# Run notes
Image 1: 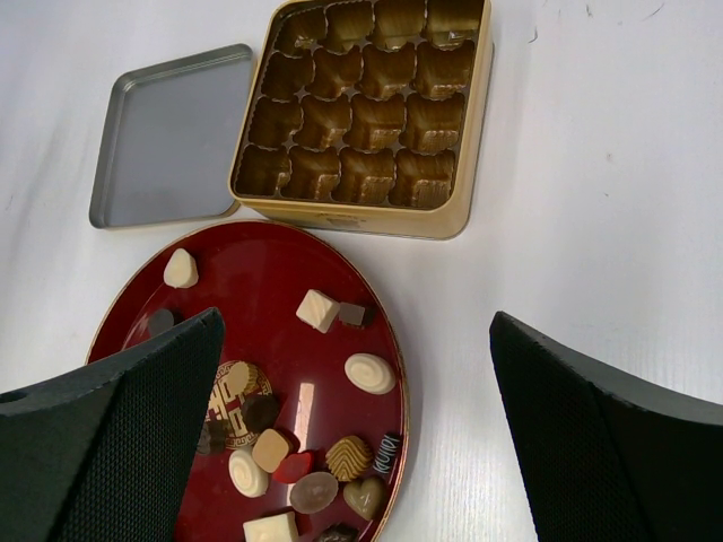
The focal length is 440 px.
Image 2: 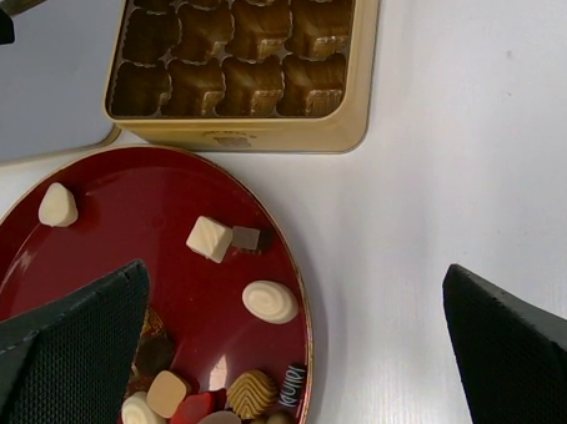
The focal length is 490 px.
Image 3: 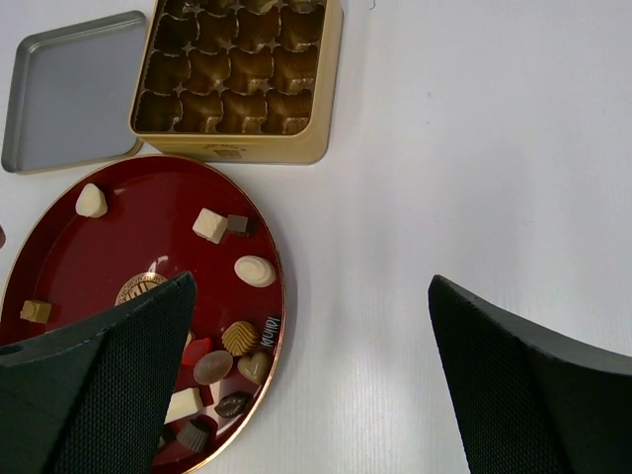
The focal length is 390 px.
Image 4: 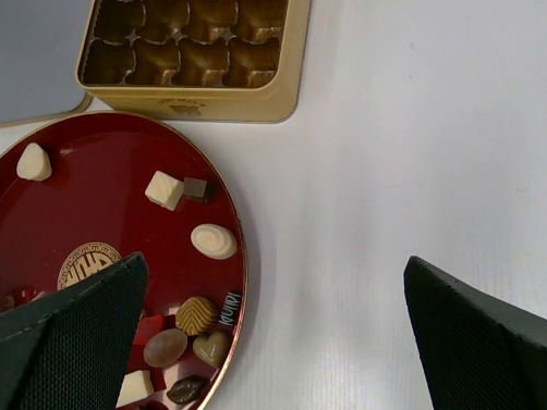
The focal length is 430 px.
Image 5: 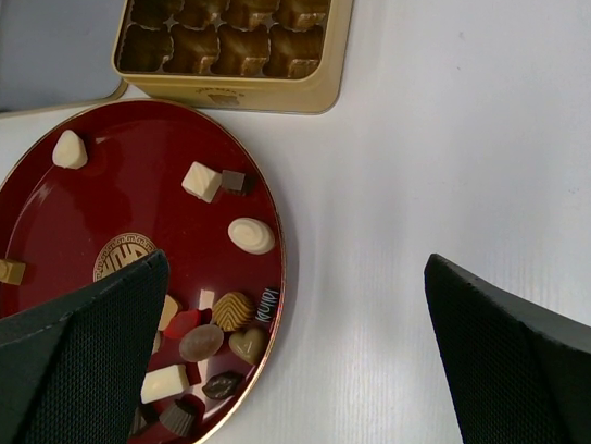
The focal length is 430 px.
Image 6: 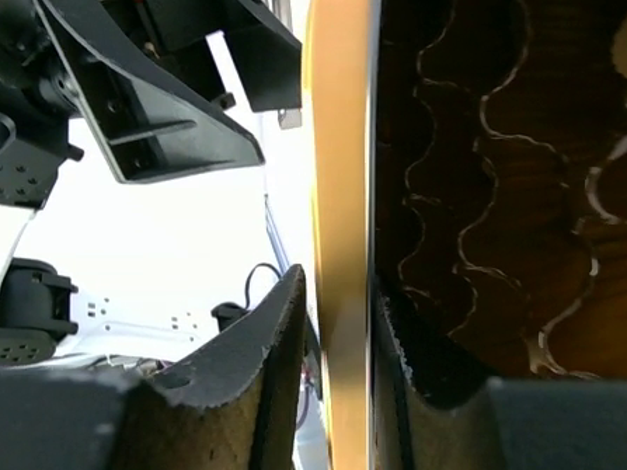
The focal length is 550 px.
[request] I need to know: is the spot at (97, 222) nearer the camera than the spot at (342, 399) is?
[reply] no
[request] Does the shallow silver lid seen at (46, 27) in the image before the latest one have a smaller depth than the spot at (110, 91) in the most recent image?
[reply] no
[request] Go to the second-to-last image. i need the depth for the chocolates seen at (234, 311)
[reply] 0.321 m
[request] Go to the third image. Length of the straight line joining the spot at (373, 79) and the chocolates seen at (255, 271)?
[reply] 0.216 m
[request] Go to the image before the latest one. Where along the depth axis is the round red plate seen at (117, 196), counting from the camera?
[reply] 0.387 m
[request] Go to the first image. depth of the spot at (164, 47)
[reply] 0.501 m
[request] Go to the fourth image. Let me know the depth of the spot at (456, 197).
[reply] 0.315 m
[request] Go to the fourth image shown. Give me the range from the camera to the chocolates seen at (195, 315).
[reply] 0.324 m
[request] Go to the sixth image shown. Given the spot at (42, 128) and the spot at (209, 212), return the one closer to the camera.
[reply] the spot at (42, 128)
